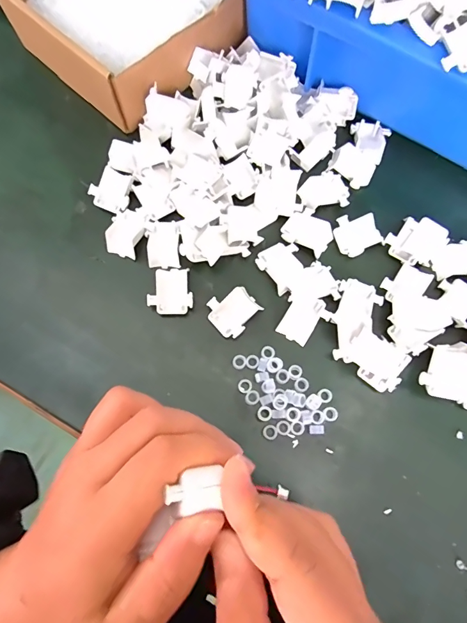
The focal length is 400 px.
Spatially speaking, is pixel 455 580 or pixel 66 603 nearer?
pixel 66 603

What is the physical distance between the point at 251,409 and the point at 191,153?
0.181 meters

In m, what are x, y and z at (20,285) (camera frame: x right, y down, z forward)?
(-0.147, -0.018, 0.273)

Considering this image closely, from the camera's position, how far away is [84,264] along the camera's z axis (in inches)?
11.02

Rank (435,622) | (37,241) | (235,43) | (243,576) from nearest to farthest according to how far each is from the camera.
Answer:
(243,576)
(435,622)
(37,241)
(235,43)

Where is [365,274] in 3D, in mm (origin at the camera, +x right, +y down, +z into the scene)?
(92, -25, 274)

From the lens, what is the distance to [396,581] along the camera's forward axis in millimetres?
224

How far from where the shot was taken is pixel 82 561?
15.5 cm

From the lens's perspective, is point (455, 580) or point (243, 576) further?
point (455, 580)

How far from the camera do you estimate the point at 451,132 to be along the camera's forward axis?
29.3cm

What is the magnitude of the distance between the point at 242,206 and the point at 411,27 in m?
0.143

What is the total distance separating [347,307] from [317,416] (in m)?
0.073

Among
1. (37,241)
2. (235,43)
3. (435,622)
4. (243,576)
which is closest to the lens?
(243,576)

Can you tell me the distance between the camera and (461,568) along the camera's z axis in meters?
0.227

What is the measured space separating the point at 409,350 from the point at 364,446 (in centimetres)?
6.8

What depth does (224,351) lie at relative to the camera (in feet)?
0.857

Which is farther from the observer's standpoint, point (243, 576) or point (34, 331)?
point (34, 331)

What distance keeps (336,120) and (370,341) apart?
0.578 ft

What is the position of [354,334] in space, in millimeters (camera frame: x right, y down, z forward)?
(78, 15, 256)

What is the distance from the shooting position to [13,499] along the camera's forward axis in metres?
0.217

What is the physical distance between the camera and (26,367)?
0.258 metres

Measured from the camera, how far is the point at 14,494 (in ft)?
0.715

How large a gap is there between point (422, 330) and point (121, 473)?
0.201 m
